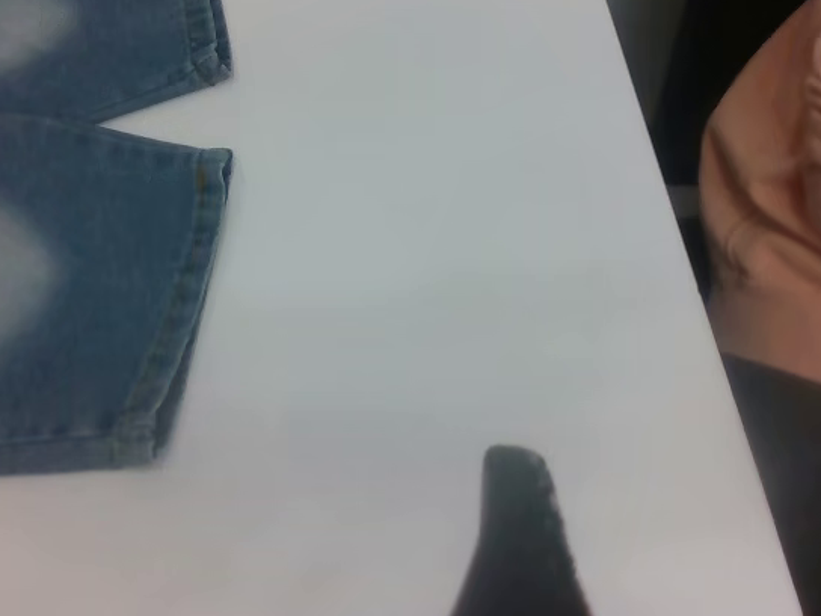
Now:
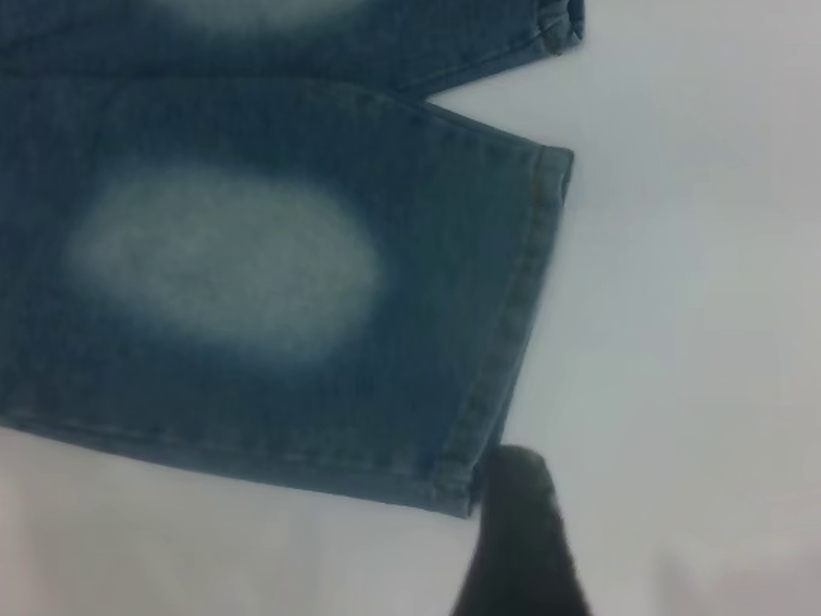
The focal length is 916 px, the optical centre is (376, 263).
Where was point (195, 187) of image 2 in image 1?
out of view
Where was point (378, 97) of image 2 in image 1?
[45, 124]
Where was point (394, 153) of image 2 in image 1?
[63, 167]
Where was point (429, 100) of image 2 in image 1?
[96, 125]
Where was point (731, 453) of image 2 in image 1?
[389, 358]
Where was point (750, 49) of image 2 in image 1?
[365, 65]
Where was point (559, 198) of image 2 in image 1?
[221, 184]
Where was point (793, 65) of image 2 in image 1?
[398, 74]
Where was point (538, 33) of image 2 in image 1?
[192, 69]
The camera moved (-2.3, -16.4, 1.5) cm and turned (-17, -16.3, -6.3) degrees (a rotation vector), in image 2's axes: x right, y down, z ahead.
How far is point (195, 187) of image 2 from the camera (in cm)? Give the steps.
In image 1: out of view, so can't triangulate
Estimated depth: about 52.2 cm
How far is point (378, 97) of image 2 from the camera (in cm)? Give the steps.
In image 1: (45, 124)
Lens distortion: small
Without the rotation = (45, 124) rotated by (17, 16.3, 6.3) degrees = (335, -184)
Shift in y = -184 - 97 = -281 px
Pixels from centre = -184 - 263 = -447 px
Depth = (focal length * move down - pixels from centre * move ahead) / shift = (916 * (-16.4) - (-447) * 1.5) / (-281) = (-15022.4 - (-670.5)) / (-281) = -14351.9 / (-281) = 51.1 cm
